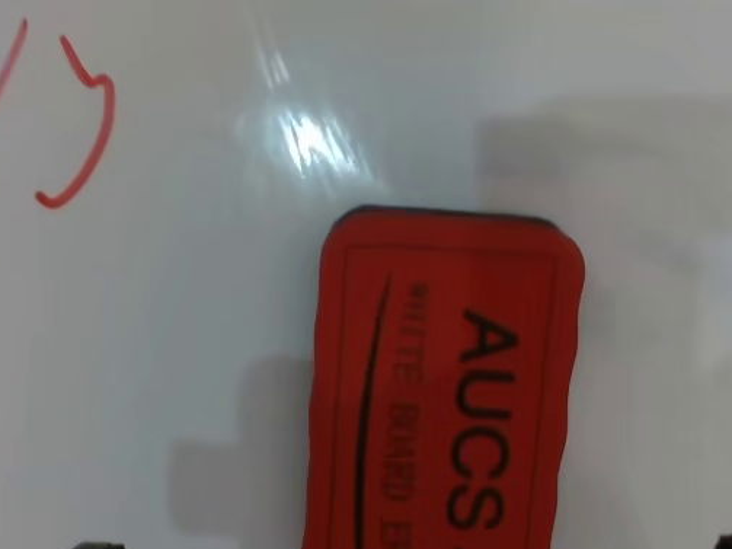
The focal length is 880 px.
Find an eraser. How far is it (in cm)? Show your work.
Pixel: (444, 444)
Endpoints: (310, 433), (561, 454)
Size in pixels = sqrt((561 - 310)^2 + (454 - 433)^2) = 252 px
Physical size: about 5.4 cm
Distance from the camera = focal length * physical size / size in pixels = 880 * 5.4 / 252 = 18.9 cm
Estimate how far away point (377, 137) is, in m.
0.198
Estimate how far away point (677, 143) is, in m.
0.197
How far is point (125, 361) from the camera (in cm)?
20.9
